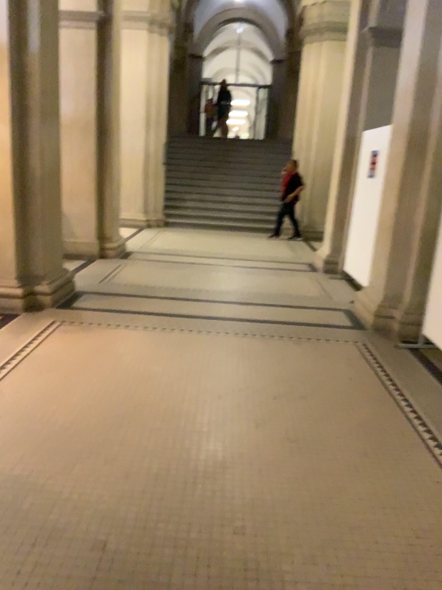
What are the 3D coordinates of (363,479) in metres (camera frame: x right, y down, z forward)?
(0.69, 0.92, 2.38)

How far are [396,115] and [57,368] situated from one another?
3.48 m

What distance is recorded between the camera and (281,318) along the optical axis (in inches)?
190

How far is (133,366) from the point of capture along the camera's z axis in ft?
11.6

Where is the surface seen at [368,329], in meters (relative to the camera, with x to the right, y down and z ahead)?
(1.42, 0.39, 4.73)

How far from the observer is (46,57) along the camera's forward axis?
435 centimetres

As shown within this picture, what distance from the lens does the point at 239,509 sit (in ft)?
6.93

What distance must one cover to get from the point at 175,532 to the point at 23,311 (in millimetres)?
3122

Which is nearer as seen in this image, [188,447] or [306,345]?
[188,447]

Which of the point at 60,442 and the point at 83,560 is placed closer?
the point at 83,560

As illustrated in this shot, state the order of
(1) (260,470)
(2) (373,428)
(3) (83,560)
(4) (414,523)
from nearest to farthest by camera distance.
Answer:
(3) (83,560) < (4) (414,523) < (1) (260,470) < (2) (373,428)

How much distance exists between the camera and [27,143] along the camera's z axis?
4391 millimetres

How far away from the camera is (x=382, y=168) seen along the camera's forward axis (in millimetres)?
4500

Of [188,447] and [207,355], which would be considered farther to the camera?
[207,355]

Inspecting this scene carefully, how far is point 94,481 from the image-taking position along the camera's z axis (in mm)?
2234

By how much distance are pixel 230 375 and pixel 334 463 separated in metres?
1.13

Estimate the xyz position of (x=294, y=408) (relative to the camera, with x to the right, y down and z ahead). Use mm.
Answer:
(461, 738, 3059)

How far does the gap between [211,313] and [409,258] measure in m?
1.91

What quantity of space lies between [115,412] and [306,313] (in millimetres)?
2648

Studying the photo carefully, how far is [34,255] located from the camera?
181 inches

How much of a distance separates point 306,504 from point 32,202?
3.57 metres

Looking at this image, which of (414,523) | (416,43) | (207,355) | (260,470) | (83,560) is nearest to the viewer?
(83,560)

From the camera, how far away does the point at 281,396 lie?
3207mm
